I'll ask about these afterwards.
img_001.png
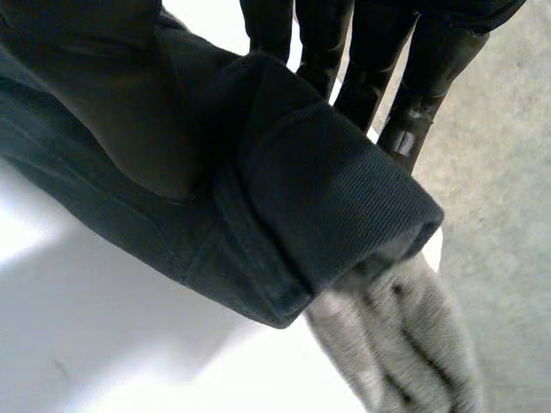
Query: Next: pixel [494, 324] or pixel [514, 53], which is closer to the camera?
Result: Pixel [514, 53].
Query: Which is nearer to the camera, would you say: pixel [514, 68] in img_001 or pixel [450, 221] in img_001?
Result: Pixel [514, 68] in img_001.
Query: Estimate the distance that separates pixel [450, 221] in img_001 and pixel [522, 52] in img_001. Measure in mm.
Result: Approximately 315 mm.
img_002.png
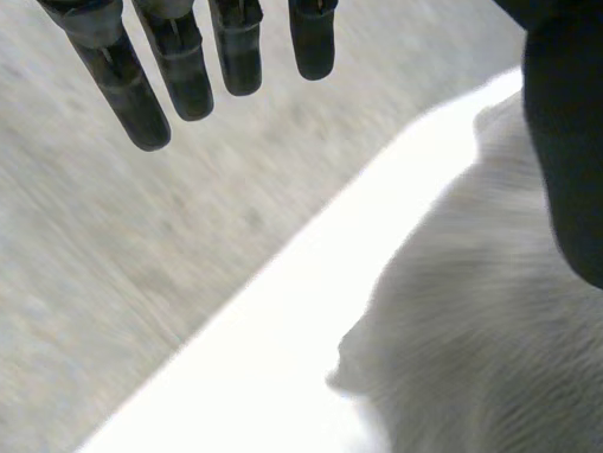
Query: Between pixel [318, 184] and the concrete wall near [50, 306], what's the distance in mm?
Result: Approximately 311 mm.
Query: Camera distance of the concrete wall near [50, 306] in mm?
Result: Approximately 460 mm.
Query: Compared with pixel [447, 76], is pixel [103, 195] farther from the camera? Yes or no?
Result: No.
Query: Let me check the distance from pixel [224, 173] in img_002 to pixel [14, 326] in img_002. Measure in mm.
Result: Approximately 252 mm.
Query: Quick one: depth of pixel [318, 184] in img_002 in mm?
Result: Approximately 560 mm.
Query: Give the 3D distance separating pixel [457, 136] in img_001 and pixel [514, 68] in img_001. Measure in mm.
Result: Approximately 133 mm.
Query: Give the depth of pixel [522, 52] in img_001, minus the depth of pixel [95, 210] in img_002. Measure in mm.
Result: 71 mm.
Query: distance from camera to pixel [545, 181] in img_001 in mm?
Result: Approximately 583 mm.
